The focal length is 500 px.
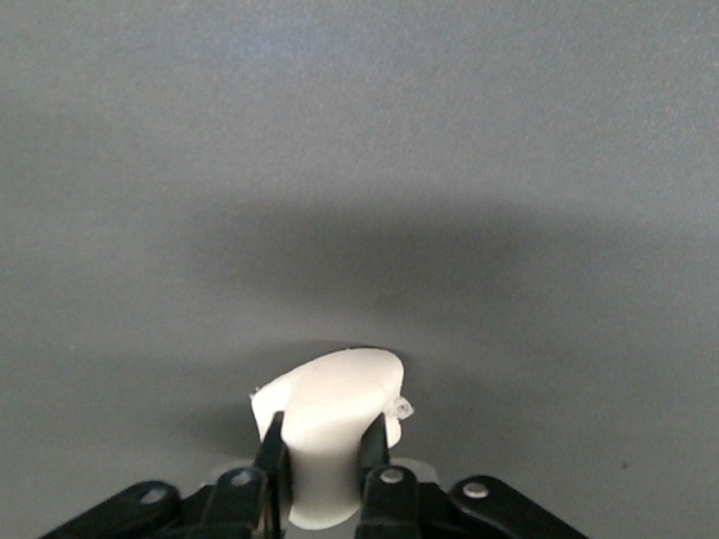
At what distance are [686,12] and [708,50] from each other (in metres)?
0.013

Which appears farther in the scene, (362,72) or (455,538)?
(362,72)

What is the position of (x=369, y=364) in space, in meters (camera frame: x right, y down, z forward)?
(0.003, 0.031, 0.162)

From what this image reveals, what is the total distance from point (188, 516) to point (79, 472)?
0.099 metres

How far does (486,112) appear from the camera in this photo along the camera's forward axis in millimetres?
150

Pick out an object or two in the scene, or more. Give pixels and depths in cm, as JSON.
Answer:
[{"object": "bun", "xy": [329, 421], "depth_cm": 13.8}]

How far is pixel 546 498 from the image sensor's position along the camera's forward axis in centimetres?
19.2

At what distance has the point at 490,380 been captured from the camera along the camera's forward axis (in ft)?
0.578

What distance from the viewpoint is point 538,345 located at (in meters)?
0.173

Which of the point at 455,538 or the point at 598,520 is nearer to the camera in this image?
the point at 455,538

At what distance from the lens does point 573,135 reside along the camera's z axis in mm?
152

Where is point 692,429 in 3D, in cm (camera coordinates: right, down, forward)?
(12.5, 6.0, 18.4)

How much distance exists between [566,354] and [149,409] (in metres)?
0.149

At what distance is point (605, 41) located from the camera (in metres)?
0.145

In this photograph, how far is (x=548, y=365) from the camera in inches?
6.89

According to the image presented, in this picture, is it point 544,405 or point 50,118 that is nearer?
point 50,118

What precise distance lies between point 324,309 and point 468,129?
7.4cm

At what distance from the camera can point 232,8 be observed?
14.1cm
